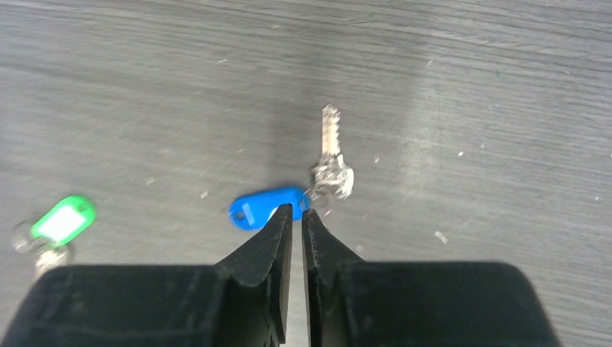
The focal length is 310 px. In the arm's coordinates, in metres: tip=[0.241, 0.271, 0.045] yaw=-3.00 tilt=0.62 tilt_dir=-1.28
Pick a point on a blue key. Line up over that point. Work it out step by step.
Blue key: at (263, 206)
Going straight down, the gripper lands at: (302, 194)
Gap right in the picture ≈ -0.022 m
Gap up in the picture ≈ -0.007 m
Picture right, in the arm's axes = (cos(yaw), sin(yaw)) = (cos(-3.00), sin(-3.00)) = (-0.990, -0.141)
Picture up, in the arm's axes = (-sin(yaw), cos(yaw)) = (0.141, -0.990)
Move = gap right × picture right + gap up × picture up = -0.022 × (-0.990, -0.141) + (-0.007) × (0.141, -0.990) = (0.021, 0.010) m
Target = tip + move = (0.241, 0.271) + (0.021, 0.010) = (0.262, 0.281) m
Length of the move = √(0.021² + 0.010²) = 0.023 m
Lined up before moving (within 0.02 m)? 0.023 ≥ 0.02, so no
